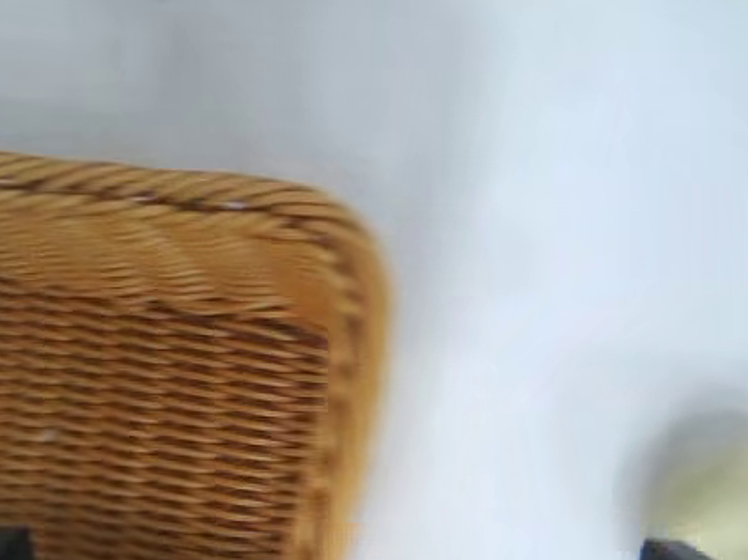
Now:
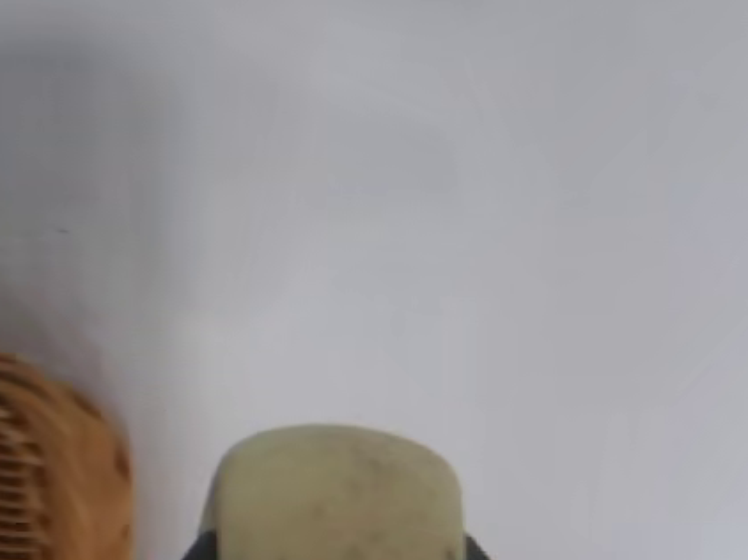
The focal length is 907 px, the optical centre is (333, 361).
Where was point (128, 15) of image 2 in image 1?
out of view
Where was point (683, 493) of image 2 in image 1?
out of view
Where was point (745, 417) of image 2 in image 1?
out of view
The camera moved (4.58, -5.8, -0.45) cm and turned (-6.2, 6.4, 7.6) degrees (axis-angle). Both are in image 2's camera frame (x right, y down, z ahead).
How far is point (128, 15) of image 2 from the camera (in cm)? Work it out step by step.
Match in image 1: out of view, so can't triangulate
Depth by eye ≈ 29.8 cm
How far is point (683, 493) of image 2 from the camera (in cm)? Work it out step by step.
Match in image 1: out of view, so can't triangulate
Depth by eye ≈ 27.6 cm
